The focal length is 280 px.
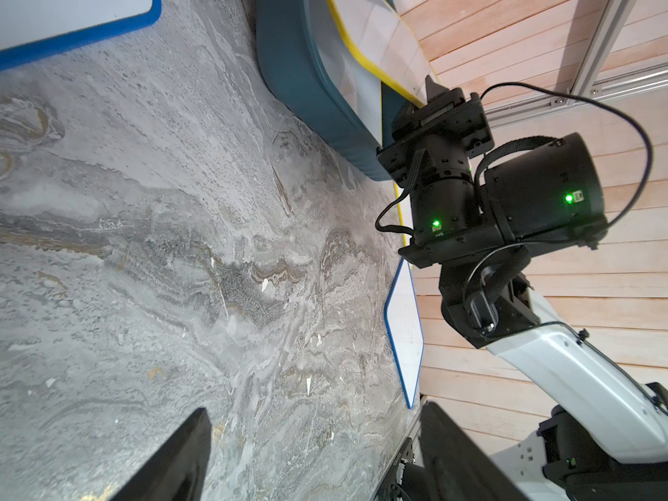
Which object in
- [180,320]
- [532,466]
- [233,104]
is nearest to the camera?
[180,320]

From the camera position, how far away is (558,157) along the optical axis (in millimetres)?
182

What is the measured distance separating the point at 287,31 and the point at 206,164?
126 millimetres

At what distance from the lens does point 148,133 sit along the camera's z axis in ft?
0.582

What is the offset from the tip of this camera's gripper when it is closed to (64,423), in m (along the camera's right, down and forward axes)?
(-0.131, 0.030, 0.037)

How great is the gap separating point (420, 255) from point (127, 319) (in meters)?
0.208

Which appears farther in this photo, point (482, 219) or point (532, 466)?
point (532, 466)

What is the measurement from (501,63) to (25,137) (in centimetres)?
77.5

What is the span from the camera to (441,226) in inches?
8.64

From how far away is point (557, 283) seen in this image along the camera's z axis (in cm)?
73.3

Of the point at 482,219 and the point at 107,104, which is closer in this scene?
the point at 107,104

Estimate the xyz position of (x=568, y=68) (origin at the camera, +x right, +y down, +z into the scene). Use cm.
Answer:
(50.7, -37.0, 65.3)

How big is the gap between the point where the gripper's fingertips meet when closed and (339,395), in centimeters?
31.1

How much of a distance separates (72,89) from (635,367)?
102.2cm

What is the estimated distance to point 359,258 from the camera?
1.491 feet

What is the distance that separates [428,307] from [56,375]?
83.4 centimetres

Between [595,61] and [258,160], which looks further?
[595,61]

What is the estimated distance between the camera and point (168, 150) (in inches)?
7.42

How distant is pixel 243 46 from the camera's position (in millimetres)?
257

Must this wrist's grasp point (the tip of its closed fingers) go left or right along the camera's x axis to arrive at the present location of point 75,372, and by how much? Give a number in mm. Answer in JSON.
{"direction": "left", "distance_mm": 129}

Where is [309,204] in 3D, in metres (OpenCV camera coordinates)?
(-0.031, -0.051, 0.339)

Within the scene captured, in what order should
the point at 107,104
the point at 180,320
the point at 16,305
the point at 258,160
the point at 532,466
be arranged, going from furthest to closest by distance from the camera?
the point at 532,466
the point at 258,160
the point at 180,320
the point at 107,104
the point at 16,305

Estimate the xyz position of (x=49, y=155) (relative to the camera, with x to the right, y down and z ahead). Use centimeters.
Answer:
(-14.4, -4.5, 13.4)

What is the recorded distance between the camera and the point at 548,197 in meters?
0.181

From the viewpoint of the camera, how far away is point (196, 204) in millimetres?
206

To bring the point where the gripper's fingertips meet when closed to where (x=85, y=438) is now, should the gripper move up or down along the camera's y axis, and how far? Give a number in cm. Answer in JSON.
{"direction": "down", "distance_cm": 4.1}

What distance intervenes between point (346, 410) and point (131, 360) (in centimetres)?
30.7
